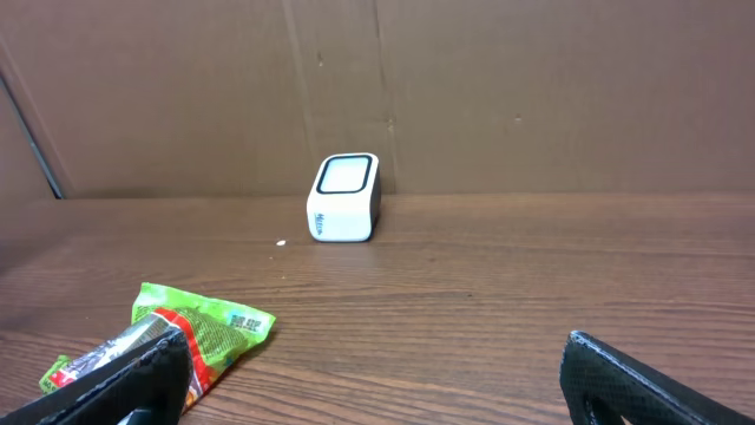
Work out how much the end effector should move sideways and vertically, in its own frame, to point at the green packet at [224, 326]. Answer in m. Left by 0.141 m; down by 0.175 m
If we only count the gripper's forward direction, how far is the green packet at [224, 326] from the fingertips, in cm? About 20.7 cm
